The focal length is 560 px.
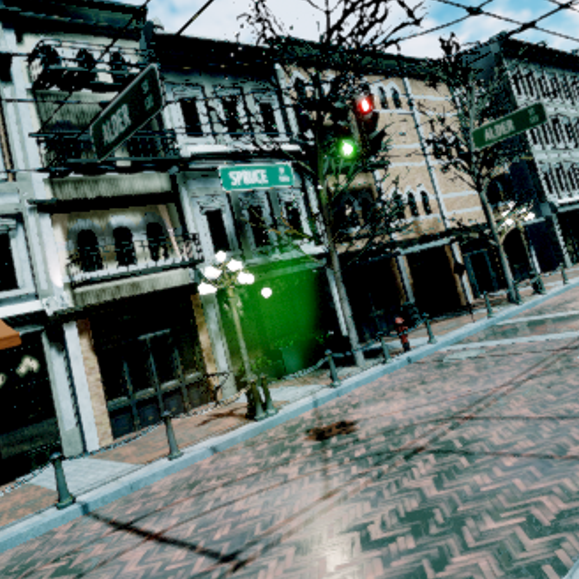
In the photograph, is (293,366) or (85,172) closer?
(85,172)

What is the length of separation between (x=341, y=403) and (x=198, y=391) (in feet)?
17.8

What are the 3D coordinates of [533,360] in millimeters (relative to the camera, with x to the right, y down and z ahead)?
(4982, 1385, 11575)

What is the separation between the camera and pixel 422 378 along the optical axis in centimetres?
1282

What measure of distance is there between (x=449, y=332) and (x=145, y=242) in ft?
31.4

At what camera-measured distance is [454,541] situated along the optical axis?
18.0 ft

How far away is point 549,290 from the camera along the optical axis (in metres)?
21.9

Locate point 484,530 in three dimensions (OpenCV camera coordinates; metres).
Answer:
(1.81, 2.17, 5.50)

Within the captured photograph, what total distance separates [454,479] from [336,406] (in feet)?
18.4

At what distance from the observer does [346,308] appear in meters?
15.9

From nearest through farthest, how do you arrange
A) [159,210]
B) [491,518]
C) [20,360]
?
[491,518]
[20,360]
[159,210]

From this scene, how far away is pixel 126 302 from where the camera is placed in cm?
1534

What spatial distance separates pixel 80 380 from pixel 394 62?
19.7 m

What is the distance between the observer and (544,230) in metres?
30.7

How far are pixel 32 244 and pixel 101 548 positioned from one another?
340 inches

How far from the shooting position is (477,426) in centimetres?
850

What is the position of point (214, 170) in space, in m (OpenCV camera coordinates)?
(-2.37, -3.86, 17.70)

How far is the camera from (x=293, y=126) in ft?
65.6

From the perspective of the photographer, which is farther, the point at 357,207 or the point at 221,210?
the point at 357,207

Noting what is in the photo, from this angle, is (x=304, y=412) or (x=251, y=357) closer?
(x=304, y=412)

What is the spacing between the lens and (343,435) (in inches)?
396

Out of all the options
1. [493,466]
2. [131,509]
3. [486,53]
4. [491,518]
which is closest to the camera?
[491,518]

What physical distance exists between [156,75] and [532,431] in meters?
6.43
